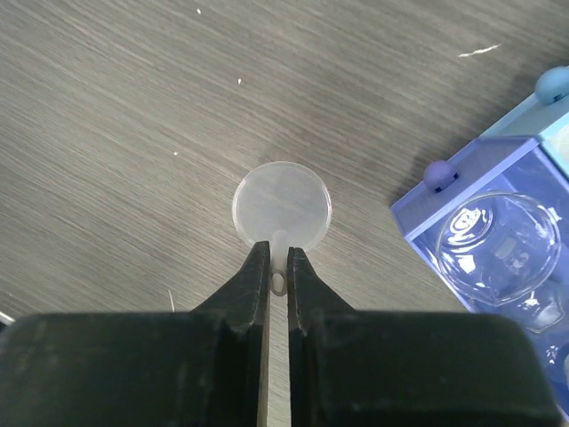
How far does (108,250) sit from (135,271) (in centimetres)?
2.9

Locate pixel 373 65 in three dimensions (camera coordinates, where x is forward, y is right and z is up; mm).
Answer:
(232, 59, 99)

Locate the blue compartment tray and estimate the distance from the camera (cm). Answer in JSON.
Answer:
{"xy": [418, 227], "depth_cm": 17.7}

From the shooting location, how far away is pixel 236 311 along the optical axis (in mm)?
79

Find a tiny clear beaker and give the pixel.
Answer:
(498, 236)

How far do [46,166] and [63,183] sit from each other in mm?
20

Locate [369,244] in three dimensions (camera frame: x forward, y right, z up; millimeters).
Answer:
(256, 61, -23)

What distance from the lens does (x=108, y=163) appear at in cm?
27.6

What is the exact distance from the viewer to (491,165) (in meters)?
0.170

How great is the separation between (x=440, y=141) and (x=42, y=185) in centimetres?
31.5

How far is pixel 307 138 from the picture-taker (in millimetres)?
248

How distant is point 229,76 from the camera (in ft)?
0.813

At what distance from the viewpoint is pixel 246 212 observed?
0.263 meters

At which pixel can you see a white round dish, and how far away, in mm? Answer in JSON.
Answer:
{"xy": [282, 203], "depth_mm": 261}

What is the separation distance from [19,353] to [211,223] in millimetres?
243

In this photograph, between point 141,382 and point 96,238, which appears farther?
point 96,238

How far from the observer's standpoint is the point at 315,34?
23.3 cm

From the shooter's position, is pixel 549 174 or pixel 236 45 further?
pixel 236 45

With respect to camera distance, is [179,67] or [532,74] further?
[179,67]

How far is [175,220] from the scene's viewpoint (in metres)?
0.277
